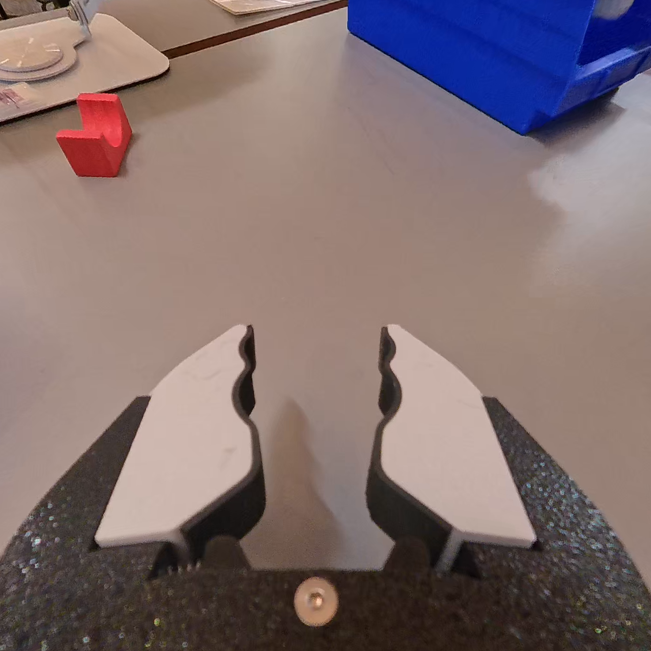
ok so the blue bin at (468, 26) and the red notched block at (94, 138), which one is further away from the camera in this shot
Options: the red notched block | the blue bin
the blue bin
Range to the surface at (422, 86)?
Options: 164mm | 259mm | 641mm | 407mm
407mm
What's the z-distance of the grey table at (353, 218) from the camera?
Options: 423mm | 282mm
282mm
